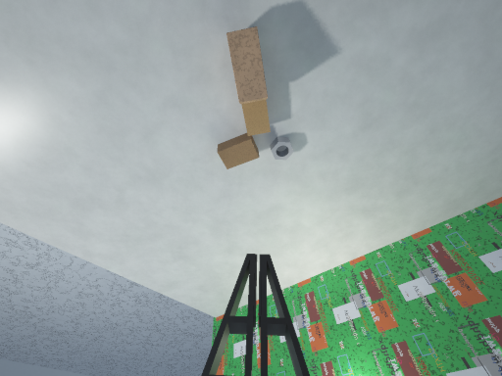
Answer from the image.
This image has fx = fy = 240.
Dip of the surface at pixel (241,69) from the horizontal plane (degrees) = 23
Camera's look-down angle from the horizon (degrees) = 50
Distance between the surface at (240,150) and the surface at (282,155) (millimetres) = 86
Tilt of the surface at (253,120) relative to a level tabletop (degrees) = 0
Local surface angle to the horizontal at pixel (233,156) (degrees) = 0
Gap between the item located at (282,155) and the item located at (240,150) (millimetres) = 24
